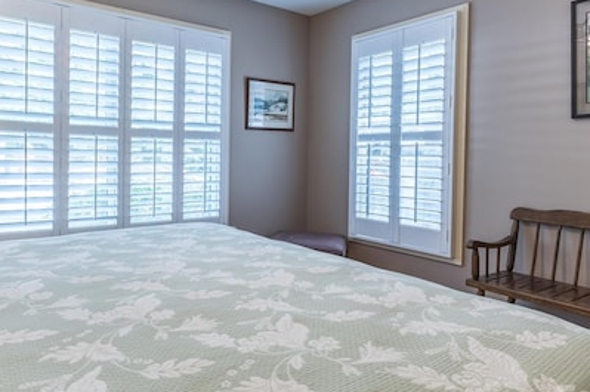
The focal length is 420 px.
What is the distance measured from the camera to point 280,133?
4.04m

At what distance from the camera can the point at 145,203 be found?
314cm

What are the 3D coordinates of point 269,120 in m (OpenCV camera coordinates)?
(-0.25, -0.72, 3.92)

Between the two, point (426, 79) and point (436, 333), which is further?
point (426, 79)

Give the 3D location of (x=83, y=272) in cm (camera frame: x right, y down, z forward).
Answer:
(-79, 29, 151)

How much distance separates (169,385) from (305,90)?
12.0 feet

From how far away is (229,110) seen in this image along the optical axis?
3.59 m

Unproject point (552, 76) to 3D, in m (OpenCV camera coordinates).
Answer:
(1.54, -0.74, 2.74)

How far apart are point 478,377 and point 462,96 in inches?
98.9

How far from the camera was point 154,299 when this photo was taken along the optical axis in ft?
4.24

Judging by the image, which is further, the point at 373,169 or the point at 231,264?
the point at 373,169

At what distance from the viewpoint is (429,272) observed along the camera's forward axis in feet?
11.2

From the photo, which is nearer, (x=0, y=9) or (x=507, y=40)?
(x=0, y=9)

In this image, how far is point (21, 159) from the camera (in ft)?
8.26

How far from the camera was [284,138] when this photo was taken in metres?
4.08

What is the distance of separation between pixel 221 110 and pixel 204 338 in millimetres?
2730

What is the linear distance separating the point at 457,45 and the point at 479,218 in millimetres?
1221

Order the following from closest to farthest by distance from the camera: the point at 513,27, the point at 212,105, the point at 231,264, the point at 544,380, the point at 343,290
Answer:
the point at 544,380, the point at 343,290, the point at 231,264, the point at 513,27, the point at 212,105

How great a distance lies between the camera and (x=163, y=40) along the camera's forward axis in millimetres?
3080

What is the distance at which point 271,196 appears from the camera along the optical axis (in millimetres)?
4037

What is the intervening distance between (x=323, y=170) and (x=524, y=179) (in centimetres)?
171

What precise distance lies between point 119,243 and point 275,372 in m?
1.35

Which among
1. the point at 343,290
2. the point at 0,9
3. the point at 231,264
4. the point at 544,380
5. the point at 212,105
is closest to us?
the point at 544,380
